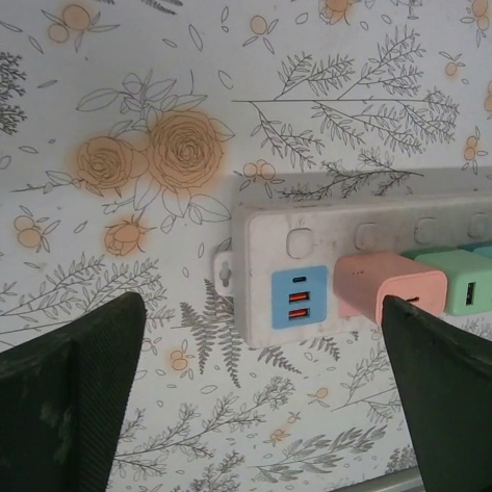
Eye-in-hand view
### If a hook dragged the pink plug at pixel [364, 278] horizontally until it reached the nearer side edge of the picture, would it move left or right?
Right.

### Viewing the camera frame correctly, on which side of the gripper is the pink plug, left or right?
Right.

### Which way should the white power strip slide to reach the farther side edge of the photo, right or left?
Left.

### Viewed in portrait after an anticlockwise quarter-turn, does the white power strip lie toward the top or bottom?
Top.

